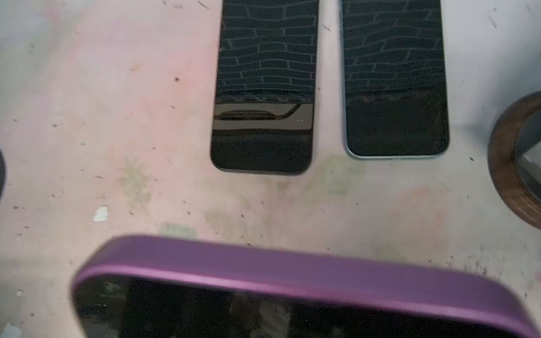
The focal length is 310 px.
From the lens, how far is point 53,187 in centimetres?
23.0

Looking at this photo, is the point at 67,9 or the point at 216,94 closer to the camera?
the point at 216,94

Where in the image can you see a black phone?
(265, 71)

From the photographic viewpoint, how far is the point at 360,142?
215 mm

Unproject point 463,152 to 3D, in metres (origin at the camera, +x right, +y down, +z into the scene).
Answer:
(0.136, -0.010, 0.217)

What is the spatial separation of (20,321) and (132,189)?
112mm

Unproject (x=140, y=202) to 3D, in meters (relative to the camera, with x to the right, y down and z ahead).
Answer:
(-0.092, 0.023, 0.223)

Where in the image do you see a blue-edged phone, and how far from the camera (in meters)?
[394,56], 0.225 meters

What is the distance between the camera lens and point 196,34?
0.248 metres

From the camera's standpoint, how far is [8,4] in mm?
264

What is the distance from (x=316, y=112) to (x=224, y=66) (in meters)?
0.074

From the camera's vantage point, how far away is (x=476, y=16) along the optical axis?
23.8cm

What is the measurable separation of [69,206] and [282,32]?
0.635 ft

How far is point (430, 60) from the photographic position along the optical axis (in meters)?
0.222

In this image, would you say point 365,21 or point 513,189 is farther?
point 365,21

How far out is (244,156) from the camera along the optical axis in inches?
8.69

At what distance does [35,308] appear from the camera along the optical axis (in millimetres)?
212

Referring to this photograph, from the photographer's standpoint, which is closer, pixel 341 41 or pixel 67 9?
pixel 341 41

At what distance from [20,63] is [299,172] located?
229 millimetres
